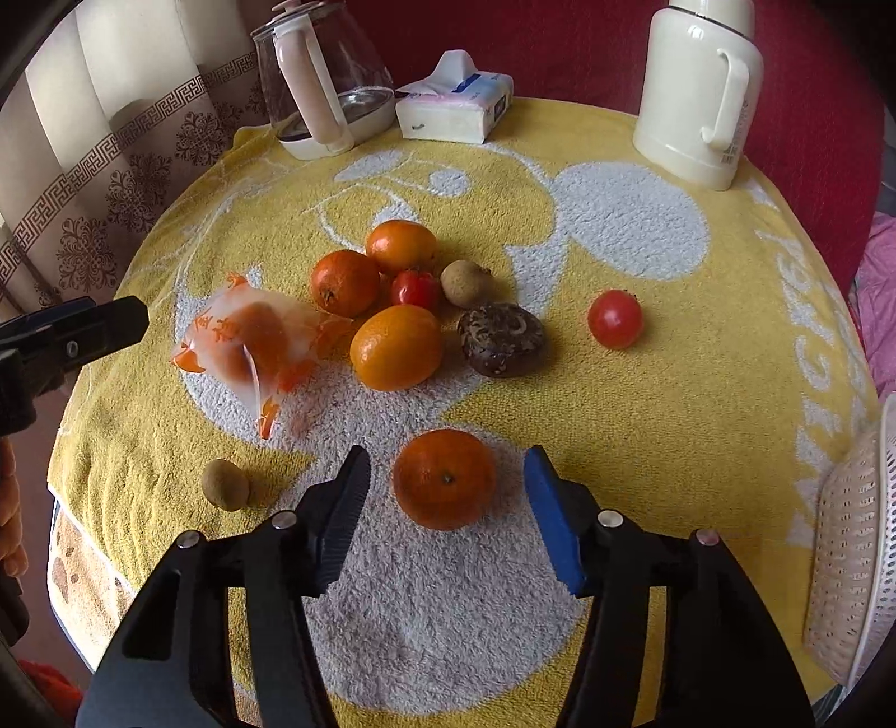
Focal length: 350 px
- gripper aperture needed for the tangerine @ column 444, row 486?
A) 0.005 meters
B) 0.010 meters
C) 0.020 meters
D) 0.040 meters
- D)
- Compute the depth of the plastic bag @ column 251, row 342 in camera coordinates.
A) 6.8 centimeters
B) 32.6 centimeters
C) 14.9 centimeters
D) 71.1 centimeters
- C)
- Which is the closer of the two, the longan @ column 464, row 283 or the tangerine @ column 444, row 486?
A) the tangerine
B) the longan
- A)
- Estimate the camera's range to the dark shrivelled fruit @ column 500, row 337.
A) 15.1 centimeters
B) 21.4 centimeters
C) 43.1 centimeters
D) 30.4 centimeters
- A)
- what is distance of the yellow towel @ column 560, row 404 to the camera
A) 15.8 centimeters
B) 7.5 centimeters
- A)
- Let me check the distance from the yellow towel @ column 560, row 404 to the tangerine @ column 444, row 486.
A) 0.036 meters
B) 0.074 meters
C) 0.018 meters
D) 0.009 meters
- B)
